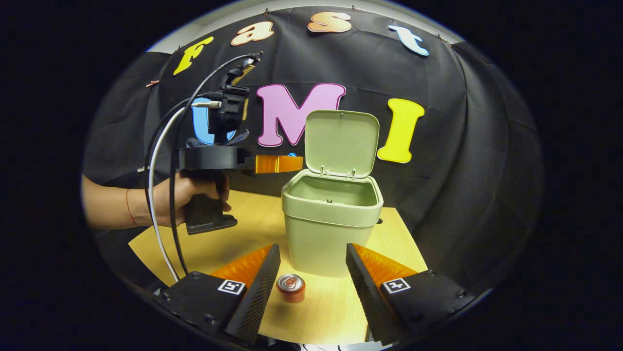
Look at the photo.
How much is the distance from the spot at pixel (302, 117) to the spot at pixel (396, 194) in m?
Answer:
0.565
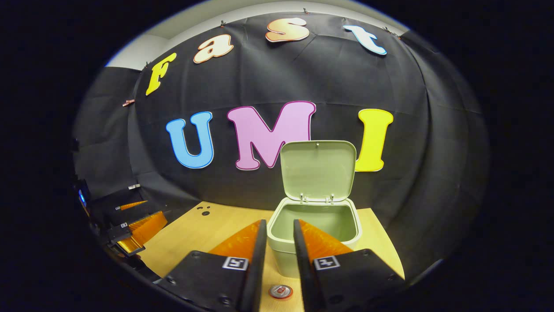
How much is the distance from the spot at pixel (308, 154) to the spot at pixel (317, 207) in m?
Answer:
0.182
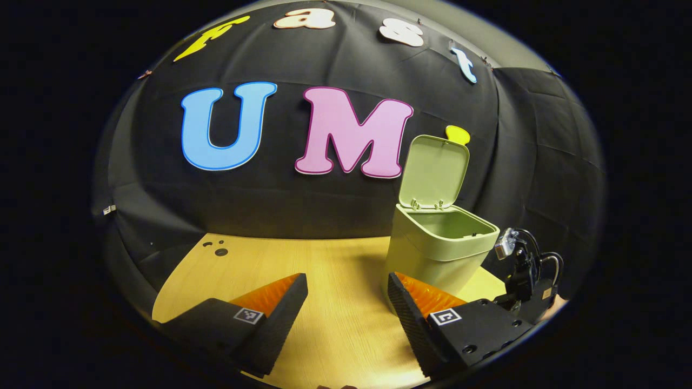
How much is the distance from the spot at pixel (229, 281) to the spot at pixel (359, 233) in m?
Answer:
0.504
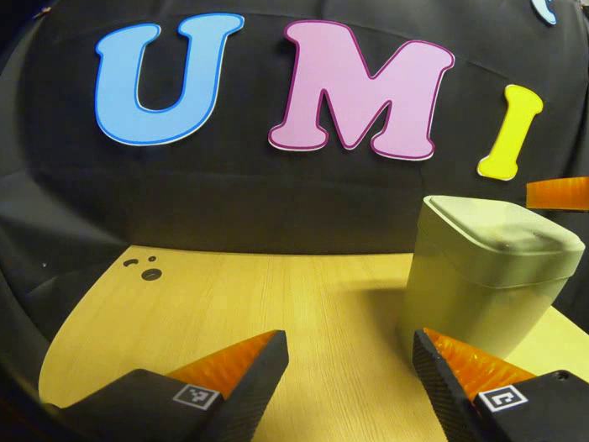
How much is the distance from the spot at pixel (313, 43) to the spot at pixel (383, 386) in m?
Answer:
0.674
